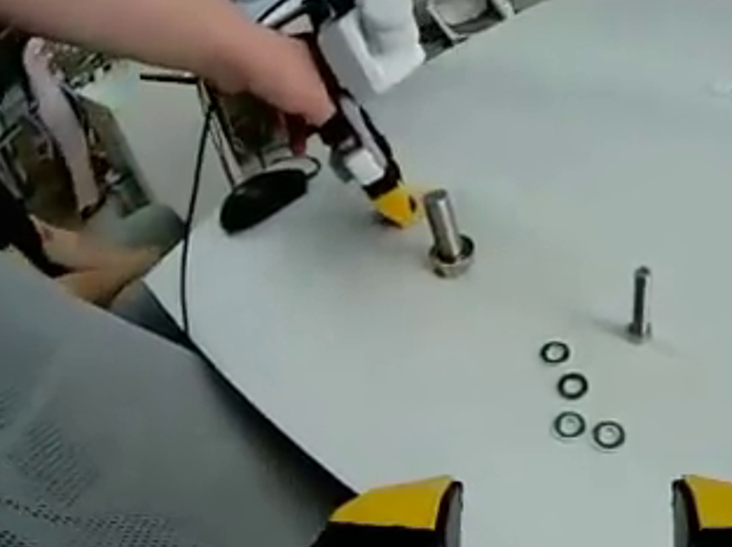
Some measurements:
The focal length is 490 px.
Q: Check the photo: how much farther is the spot at pixel (x=351, y=262) than the spot at pixel (x=272, y=466), in inches? Number only.
A: 4.4
Q: Is the spot at pixel (x=206, y=50) at a shallower depth than the spot at pixel (x=564, y=508)?
A: No
Q: Could you tell me how far apart the spot at pixel (x=272, y=466) and the spot at pixel (x=611, y=428) really are, in inches? Number only.
A: 9.1
Q: depth of the spot at pixel (x=503, y=40)
Give it in inches. Number only.
A: 29.8
